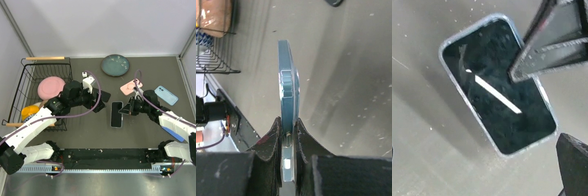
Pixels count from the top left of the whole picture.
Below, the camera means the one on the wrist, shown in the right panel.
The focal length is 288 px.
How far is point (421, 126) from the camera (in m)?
0.353
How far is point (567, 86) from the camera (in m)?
0.433
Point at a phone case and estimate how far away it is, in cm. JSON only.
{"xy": [547, 99], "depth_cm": 29.6}
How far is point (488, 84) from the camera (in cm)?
28.8
